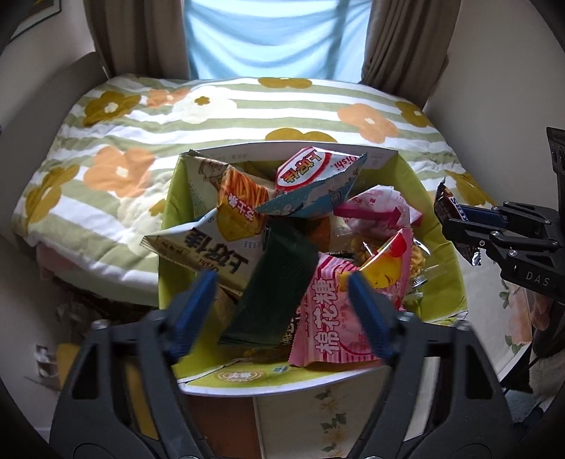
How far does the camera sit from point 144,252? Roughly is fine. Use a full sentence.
From the lens, point 144,252 is about 46 cm away.
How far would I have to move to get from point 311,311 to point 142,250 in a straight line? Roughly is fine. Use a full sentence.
Point 142,250 lies at a distance from point 311,311 of about 47 cm.
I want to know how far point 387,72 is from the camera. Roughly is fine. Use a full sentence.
The z-distance from the camera to point 387,72 is 103 cm.
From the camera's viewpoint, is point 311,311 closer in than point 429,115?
Yep
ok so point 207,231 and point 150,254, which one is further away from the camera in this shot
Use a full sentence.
In this photo, of point 207,231 and point 150,254, the more distant one is point 150,254.
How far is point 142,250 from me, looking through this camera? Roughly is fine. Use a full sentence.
By my estimate, point 142,250 is 46 cm from the camera.
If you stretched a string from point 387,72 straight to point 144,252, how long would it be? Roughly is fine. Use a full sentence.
The straight-line distance between point 387,72 and point 144,252 is 154 cm.
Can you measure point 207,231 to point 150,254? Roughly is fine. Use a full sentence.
From point 207,231 to point 150,254 it is 40 cm.
